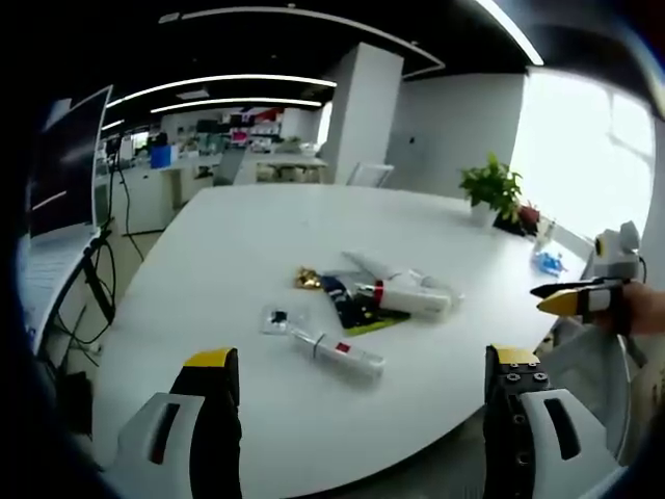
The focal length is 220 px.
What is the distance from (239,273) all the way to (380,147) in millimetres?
2889

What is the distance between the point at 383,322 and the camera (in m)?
0.324

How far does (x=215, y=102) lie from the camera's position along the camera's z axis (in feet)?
12.678

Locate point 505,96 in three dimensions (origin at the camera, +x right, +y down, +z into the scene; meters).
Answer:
(1.773, -1.881, 1.600)

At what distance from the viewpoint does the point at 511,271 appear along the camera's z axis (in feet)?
1.863

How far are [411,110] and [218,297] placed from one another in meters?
3.693

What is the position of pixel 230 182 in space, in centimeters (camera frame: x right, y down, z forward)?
(-111.3, -65.4, 165.6)

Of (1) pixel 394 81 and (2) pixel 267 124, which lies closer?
(1) pixel 394 81

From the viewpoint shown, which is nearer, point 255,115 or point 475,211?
point 475,211

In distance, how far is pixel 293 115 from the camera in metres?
5.115

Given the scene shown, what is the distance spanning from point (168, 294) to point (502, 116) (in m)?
3.018

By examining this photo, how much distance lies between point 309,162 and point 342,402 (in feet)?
8.276

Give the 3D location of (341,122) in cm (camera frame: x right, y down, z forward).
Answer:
(-17.3, -169.2, 241.8)

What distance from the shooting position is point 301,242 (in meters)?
0.518

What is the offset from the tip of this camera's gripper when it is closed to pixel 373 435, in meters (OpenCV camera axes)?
(0.021, 0.133, 0.045)

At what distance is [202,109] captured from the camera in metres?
3.836

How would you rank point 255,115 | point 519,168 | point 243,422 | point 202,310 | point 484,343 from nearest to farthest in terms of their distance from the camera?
point 243,422 < point 202,310 < point 484,343 < point 519,168 < point 255,115

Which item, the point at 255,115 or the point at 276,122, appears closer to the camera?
the point at 255,115

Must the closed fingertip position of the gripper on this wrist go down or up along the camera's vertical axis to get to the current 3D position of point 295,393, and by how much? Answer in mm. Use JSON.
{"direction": "down", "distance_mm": 100}

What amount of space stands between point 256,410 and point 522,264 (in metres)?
0.870

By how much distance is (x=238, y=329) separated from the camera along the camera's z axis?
26.3 cm

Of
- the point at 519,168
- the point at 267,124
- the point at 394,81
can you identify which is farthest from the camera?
the point at 267,124

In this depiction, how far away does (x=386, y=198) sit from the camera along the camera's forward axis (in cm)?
110.3

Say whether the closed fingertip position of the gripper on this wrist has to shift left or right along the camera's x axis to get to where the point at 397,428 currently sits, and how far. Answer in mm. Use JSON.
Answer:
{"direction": "right", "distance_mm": 47}

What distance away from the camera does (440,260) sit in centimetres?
54.7

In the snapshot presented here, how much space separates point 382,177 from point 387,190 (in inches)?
10.87

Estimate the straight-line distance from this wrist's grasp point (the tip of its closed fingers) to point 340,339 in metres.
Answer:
0.173
